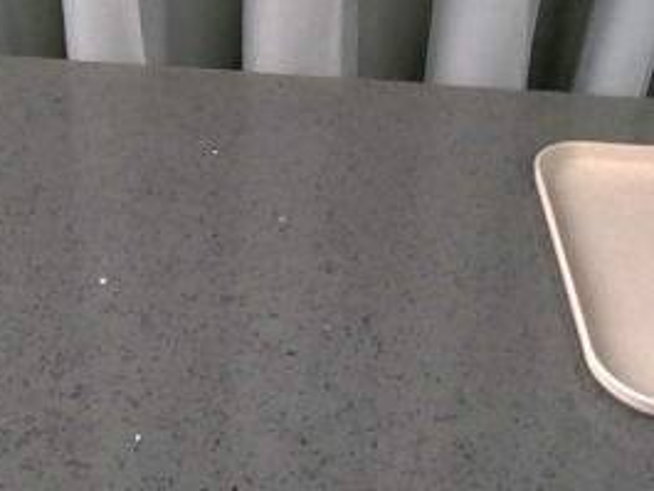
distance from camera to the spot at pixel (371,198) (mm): 569
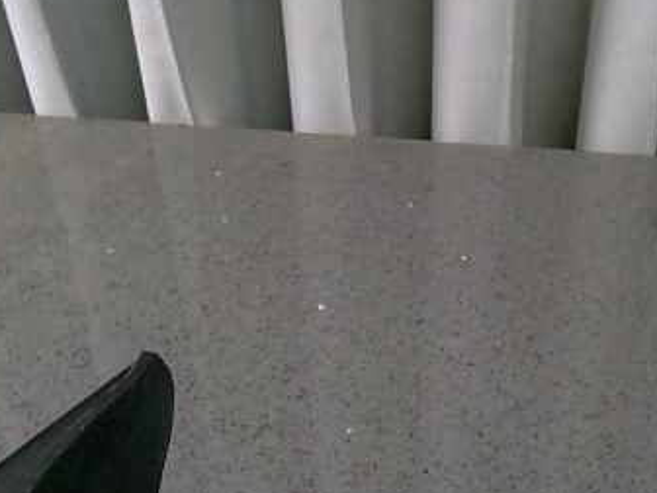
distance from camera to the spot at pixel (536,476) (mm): 375
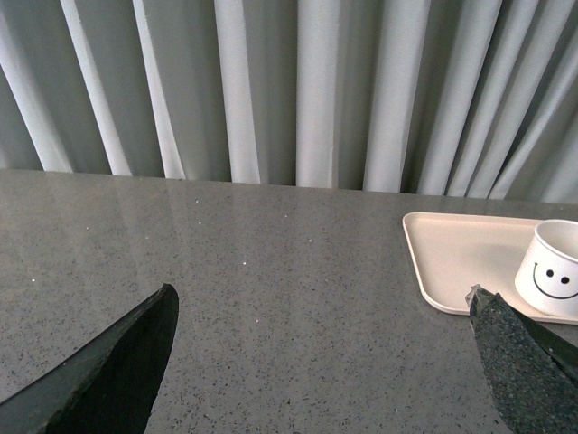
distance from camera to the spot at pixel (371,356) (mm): 363
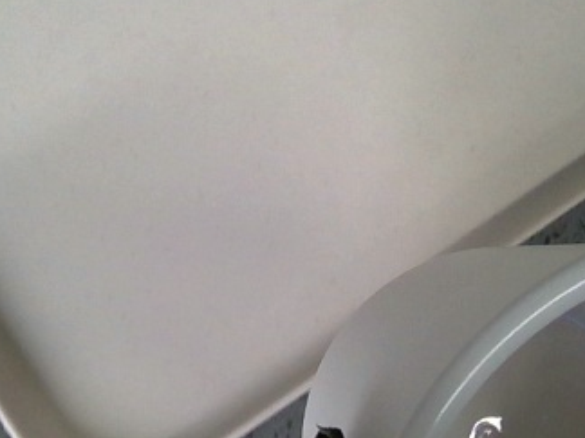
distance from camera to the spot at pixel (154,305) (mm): 223
